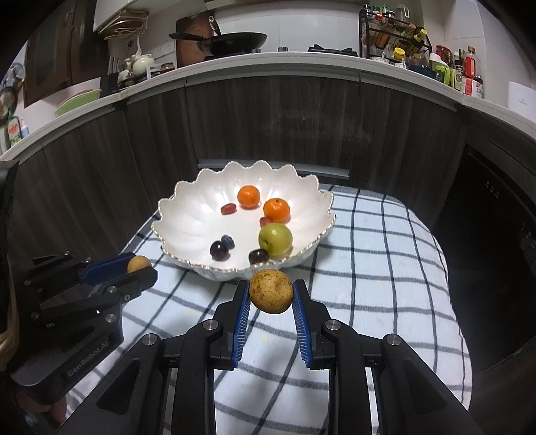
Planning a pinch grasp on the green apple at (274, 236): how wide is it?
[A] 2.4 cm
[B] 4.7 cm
[B] 4.7 cm
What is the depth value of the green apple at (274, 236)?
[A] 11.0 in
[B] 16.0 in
[A] 11.0 in
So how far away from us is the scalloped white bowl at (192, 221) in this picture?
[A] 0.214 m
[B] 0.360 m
[B] 0.360 m
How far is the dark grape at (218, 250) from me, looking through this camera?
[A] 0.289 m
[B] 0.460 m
[A] 0.289 m
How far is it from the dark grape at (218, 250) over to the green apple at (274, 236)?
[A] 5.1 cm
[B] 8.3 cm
[B] 8.3 cm
